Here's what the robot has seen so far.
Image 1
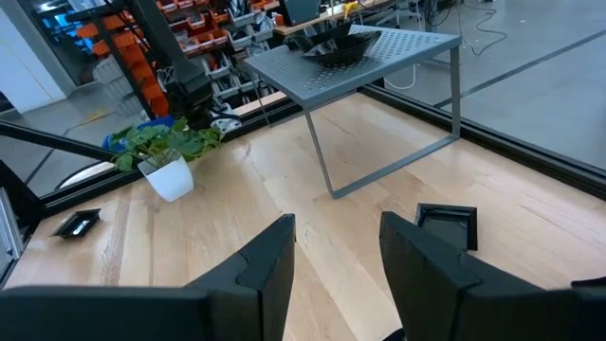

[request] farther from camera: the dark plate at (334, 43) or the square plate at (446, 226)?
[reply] The dark plate.
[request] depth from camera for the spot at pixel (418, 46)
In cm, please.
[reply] 40.3 centimetres.
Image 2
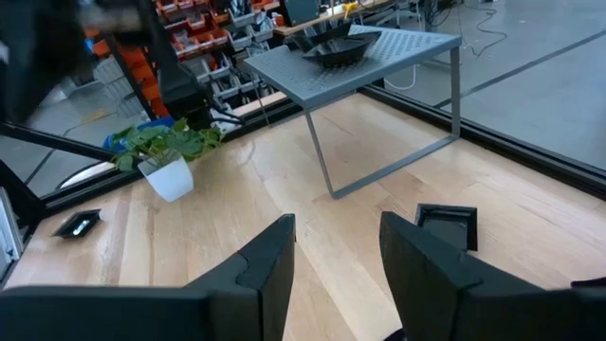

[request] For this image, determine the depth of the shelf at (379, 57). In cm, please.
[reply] 40.8 centimetres.
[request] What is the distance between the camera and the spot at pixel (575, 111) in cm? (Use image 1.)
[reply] 184.6 centimetres.
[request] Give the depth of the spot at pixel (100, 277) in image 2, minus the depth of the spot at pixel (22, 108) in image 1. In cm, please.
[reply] -361.7 centimetres.
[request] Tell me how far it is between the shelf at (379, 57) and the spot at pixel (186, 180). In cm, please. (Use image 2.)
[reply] 37.3 centimetres.
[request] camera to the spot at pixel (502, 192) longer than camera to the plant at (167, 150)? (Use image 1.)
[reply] Nope.
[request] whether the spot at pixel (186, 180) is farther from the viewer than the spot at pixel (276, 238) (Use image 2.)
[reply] Yep.
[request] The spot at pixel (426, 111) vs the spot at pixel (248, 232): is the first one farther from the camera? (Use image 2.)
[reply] Yep.
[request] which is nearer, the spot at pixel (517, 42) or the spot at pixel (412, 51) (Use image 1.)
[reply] The spot at pixel (412, 51).
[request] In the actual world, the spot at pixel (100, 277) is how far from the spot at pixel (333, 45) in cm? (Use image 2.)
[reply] 45.7 centimetres.
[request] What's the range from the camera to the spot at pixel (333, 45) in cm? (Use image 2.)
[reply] 42.2 centimetres.
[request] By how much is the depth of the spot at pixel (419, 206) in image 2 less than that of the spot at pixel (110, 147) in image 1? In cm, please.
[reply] 25.0 centimetres.
